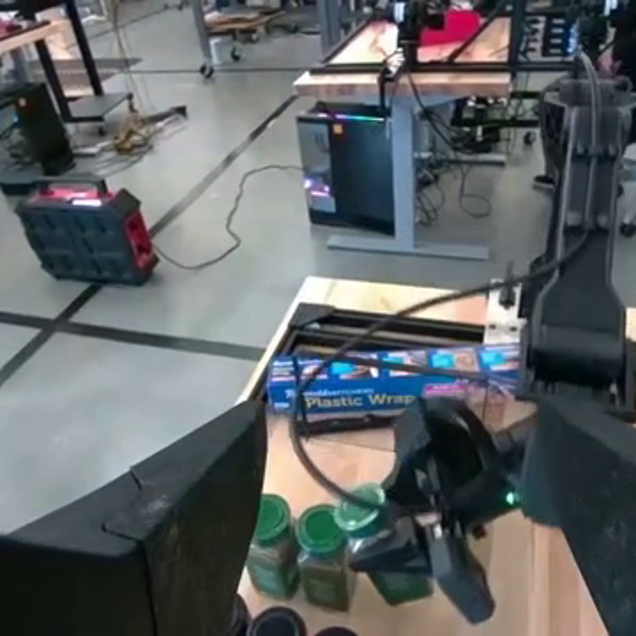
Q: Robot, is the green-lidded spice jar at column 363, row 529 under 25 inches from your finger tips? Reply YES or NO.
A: YES
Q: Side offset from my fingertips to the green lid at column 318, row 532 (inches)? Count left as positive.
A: 1.3
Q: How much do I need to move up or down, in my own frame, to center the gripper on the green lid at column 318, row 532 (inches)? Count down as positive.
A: 10.4
